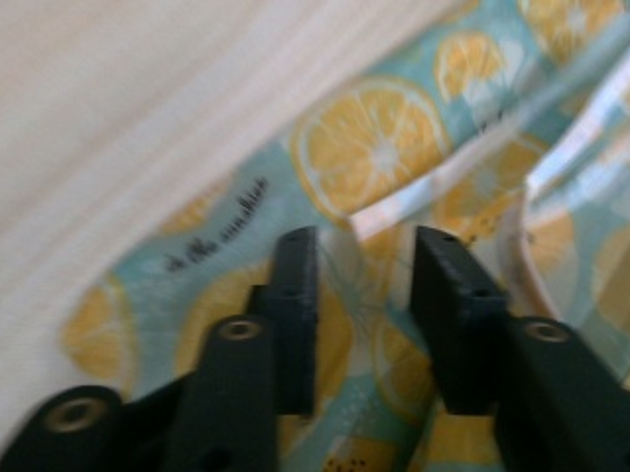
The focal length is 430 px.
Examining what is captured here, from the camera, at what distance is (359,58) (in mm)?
157

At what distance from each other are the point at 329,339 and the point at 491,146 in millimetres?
86

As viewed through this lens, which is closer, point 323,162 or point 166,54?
point 323,162

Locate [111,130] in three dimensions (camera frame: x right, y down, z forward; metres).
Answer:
(-0.064, -0.033, 0.136)

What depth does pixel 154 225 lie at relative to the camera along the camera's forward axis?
0.13 meters

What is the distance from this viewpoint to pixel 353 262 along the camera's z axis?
0.11 meters

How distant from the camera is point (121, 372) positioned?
0.11 metres

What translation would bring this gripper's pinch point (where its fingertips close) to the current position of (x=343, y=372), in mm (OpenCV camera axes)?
(-5, 30, 4)

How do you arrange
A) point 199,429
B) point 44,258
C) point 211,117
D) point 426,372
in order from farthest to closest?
point 211,117
point 44,258
point 426,372
point 199,429

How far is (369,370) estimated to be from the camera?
0.11 metres

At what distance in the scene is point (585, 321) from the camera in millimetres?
100

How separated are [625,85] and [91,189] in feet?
0.61

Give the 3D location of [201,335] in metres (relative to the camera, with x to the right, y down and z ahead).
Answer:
(-0.029, 0.025, 0.110)

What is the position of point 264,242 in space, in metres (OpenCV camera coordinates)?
(-0.014, 0.002, 0.116)

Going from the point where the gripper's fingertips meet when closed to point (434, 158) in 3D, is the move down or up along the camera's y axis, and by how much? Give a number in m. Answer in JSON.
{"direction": "up", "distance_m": 0.033}

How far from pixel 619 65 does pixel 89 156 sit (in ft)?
0.63

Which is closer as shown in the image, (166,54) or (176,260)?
(176,260)

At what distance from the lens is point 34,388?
11.4 cm

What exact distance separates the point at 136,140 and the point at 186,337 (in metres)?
0.07

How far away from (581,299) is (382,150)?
6.8cm

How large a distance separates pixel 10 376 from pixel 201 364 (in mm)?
83

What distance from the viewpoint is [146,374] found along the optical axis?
10.8cm

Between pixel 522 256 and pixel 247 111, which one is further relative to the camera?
pixel 247 111

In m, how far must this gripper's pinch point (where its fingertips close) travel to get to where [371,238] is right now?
0.01

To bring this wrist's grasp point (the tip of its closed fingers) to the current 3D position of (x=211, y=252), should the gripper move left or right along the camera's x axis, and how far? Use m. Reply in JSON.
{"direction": "left", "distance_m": 0.041}

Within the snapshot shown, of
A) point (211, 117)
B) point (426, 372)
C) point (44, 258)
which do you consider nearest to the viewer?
point (426, 372)

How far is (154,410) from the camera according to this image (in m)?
0.07
